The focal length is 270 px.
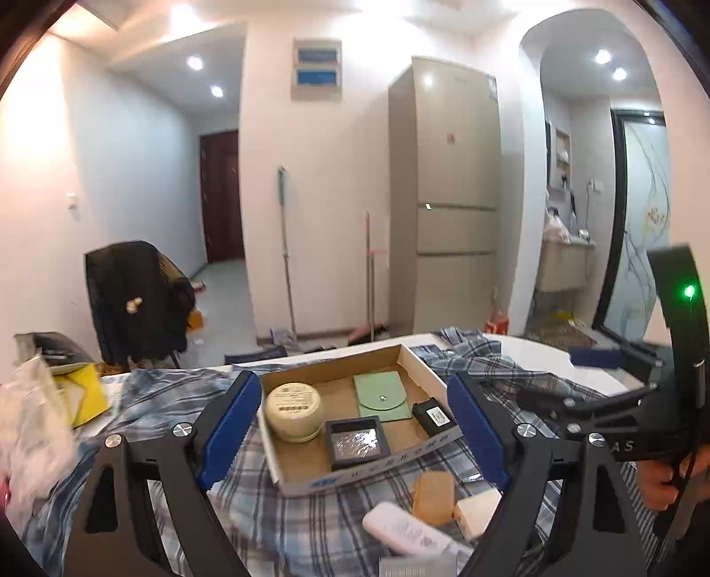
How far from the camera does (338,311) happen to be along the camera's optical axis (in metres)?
1.903

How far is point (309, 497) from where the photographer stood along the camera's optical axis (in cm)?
23.3

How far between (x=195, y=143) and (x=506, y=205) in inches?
170.01

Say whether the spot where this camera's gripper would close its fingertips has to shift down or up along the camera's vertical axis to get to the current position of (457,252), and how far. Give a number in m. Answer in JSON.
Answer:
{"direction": "up", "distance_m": 0.289}

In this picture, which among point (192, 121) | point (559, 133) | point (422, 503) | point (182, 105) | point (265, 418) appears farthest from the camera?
point (192, 121)

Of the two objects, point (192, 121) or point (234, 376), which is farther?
point (192, 121)

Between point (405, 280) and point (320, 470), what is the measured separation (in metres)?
1.364

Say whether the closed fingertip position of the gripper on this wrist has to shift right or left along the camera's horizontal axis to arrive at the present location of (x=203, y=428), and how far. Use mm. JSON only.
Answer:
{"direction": "left", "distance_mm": 49}

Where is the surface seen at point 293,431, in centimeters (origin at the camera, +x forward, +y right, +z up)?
(28.9, -7.1, -15.4)

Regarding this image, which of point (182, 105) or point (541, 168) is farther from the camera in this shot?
point (182, 105)

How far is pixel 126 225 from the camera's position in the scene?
5.709 ft

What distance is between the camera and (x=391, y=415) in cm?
34.7

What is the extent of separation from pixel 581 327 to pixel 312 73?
3077 millimetres

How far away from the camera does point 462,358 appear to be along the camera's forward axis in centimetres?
42.4

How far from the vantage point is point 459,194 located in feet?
4.111

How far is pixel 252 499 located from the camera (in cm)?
22.2

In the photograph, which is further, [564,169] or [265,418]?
[564,169]

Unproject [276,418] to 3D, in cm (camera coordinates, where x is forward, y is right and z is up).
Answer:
(28.9, -9.1, -13.9)

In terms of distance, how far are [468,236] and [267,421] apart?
1365mm

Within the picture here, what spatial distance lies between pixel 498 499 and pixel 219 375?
43.7 cm

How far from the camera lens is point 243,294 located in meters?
2.832

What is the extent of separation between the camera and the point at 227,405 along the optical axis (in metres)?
0.083

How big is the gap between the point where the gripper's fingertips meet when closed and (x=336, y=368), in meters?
0.292

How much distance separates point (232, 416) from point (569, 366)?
59.3 cm

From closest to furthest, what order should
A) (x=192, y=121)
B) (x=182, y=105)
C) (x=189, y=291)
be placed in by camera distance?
(x=189, y=291), (x=182, y=105), (x=192, y=121)

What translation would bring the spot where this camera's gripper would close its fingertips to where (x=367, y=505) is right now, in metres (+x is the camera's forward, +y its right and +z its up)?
(0.093, 0.013, -0.179)

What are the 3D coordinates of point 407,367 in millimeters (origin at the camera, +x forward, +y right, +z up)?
(432, 86, -110)
